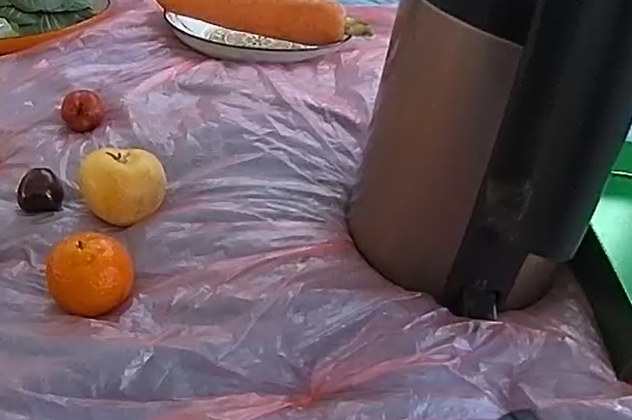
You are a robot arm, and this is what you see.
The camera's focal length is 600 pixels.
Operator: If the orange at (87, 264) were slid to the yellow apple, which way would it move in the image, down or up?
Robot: up
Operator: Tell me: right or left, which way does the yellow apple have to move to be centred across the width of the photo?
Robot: right
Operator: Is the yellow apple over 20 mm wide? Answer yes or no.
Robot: yes
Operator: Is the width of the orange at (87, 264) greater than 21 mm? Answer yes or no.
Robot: yes
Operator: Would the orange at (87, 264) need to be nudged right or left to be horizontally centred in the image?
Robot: right
